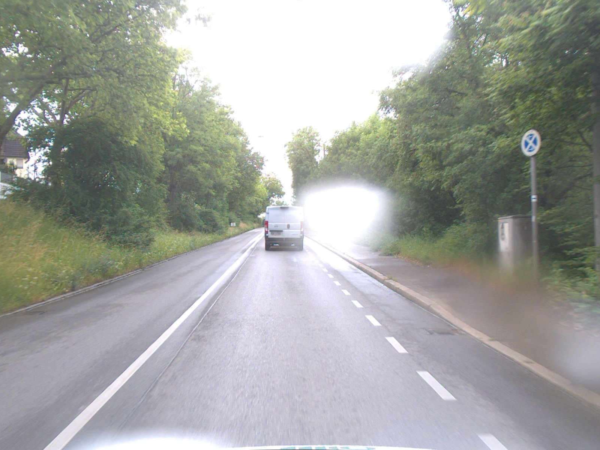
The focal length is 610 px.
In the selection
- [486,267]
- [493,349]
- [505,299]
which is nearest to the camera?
[493,349]

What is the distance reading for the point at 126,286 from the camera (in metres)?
16.7

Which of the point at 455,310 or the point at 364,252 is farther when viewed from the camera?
the point at 364,252

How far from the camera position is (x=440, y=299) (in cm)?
1176

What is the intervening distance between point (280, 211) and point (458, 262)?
1499 centimetres

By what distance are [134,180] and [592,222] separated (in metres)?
18.9

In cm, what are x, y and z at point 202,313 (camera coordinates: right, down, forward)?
(-168, 145, 1042)

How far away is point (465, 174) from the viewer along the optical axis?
15.2 metres

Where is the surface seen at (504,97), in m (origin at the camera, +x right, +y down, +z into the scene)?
(3.92, -2.33, 11.63)

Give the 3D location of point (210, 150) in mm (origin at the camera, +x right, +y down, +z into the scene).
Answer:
(-6532, -5169, 44029)

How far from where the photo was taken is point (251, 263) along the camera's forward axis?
23032 mm

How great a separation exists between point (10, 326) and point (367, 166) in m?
28.9

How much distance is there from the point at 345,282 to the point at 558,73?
8113 mm

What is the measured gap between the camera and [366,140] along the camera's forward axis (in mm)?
38479

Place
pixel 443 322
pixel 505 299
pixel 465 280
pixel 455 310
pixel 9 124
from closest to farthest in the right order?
pixel 443 322
pixel 455 310
pixel 505 299
pixel 465 280
pixel 9 124

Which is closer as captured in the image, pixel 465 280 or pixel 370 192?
pixel 465 280

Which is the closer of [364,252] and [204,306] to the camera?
[204,306]

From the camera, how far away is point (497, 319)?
978 cm

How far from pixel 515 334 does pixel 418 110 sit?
10.5m

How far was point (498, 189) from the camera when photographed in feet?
52.3

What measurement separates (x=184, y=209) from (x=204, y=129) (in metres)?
6.62

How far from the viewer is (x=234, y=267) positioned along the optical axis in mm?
21190

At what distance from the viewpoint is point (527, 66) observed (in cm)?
1149
